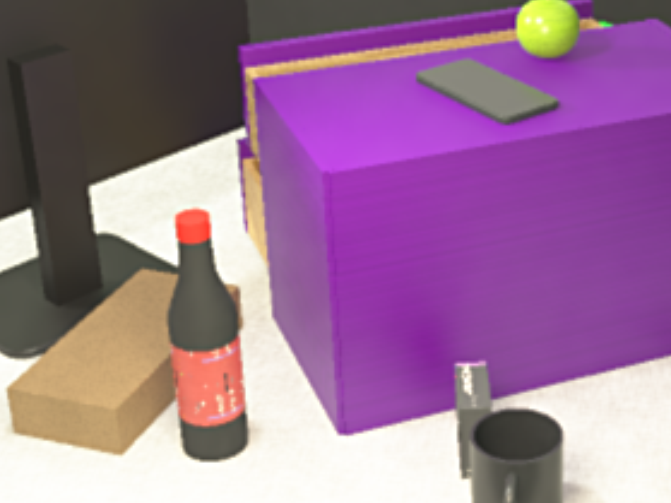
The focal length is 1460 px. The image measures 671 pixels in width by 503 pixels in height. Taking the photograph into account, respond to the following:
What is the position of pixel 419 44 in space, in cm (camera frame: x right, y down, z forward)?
(9.1, -22.7, 159.6)

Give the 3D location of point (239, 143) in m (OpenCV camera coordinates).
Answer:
(-0.106, -0.121, 1.649)

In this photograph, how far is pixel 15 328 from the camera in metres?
1.55

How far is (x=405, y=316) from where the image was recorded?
4.339 feet

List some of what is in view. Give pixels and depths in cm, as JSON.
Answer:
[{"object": "bottle", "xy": [205, 347], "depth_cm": 128.6}]

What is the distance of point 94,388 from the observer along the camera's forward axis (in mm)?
1367

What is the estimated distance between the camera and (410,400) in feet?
4.48

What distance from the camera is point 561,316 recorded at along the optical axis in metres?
1.38

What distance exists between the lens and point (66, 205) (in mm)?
1548

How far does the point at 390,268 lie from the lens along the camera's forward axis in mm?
1295

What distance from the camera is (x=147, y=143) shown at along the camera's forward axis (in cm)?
162.7
